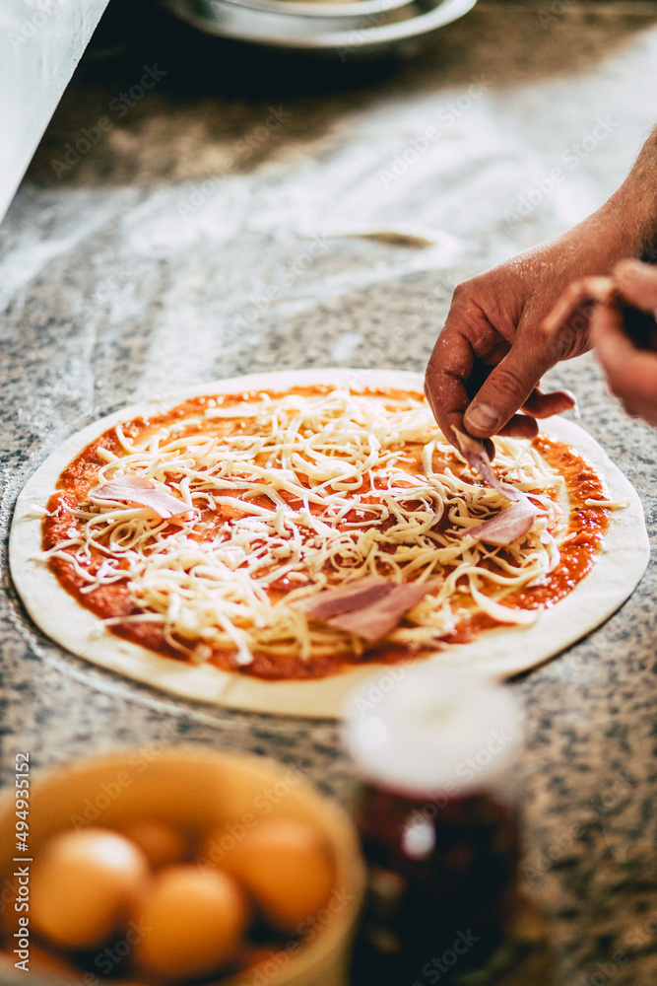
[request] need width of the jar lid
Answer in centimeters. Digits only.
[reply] 6.6
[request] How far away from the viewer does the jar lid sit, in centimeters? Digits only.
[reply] 51.3
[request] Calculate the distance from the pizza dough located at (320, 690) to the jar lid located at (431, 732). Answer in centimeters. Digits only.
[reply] 17.7
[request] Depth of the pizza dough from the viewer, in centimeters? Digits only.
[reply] 68.4
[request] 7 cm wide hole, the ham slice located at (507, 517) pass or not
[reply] Yes
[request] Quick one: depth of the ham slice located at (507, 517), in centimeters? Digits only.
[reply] 77.9
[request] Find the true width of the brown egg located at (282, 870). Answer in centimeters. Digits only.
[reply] 4.9
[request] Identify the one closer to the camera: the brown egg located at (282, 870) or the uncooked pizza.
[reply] brown egg
